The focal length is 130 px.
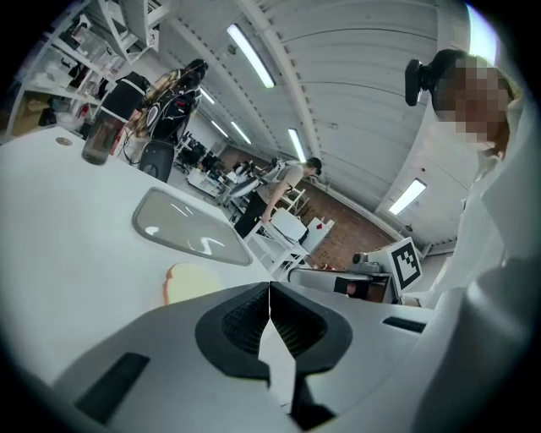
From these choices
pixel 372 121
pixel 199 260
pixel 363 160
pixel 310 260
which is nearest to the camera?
pixel 199 260

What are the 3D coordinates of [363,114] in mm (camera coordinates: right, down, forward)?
(1438, -1584, 1374)

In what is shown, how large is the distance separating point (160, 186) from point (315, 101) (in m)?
2.703

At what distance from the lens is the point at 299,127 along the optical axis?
2775 millimetres

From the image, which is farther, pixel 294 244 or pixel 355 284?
pixel 294 244

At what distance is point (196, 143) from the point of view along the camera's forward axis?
14.471 feet

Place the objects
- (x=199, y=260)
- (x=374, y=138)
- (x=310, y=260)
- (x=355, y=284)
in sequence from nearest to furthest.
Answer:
(x=355, y=284) → (x=199, y=260) → (x=374, y=138) → (x=310, y=260)

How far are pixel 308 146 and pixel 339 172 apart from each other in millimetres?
1110

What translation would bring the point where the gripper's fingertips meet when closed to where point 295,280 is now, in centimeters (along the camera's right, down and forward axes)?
(2.8, 3.3, 5.4)

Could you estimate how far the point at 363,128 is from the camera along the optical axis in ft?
5.148

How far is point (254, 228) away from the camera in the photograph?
158.2 centimetres

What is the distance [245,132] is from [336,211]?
4.641 m

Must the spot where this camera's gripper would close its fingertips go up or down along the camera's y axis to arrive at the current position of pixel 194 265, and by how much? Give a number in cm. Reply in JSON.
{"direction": "down", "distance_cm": 3.1}

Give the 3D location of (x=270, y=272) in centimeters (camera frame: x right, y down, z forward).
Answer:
(1.1, 58.9, 130.8)

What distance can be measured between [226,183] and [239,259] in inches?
121.69

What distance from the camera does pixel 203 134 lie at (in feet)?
15.812

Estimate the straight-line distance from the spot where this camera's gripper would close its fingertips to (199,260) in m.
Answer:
0.238

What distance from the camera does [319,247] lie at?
143.25 inches

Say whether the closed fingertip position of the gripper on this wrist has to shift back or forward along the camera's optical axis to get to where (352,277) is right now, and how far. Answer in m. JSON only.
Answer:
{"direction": "forward", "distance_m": 0.028}

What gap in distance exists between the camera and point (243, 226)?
1.716 m

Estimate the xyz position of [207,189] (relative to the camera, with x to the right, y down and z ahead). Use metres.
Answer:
(-1.855, -0.845, 3.602)

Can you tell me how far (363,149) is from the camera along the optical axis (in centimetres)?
195.6

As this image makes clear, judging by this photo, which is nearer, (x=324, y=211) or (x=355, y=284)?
(x=355, y=284)

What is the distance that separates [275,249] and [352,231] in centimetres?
296.6

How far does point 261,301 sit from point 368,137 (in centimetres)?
273.0

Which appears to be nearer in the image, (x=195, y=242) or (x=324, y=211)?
(x=195, y=242)

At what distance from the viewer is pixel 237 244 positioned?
0.480 metres
